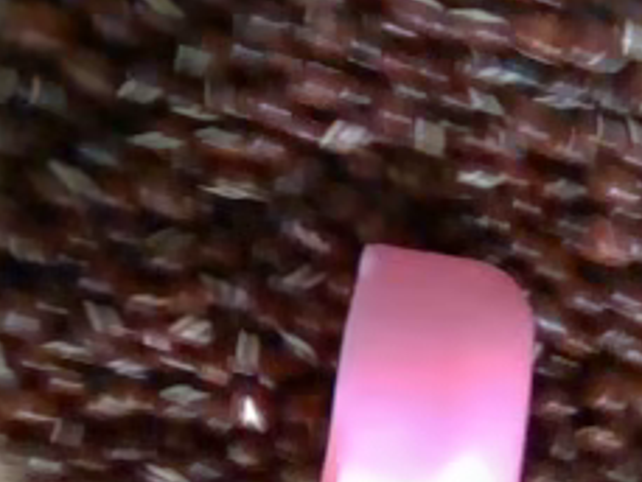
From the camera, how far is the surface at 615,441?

14.6 cm

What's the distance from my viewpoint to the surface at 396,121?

13.5 cm

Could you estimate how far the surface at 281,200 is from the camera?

13.1 cm

